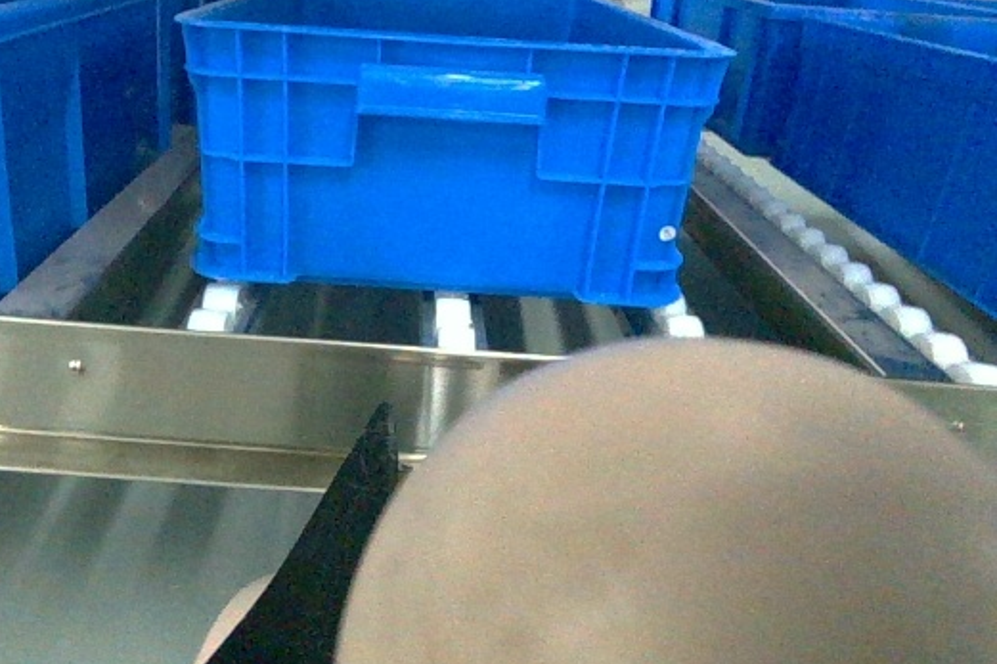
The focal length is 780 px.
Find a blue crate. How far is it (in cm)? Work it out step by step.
Pixel: (416, 134)
Edge pixels: (197, 122), (695, 153)
Apparent size = √((695 - 197)² + (153 - 122)²) = 499 px
Physical size ≈ 29.2 cm
Depth = focal length × physical size / apparent size = 780 × 29.2 / 499 = 45.6 cm
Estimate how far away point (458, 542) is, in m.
0.07
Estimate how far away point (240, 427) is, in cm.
42.9
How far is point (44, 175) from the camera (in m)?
0.49
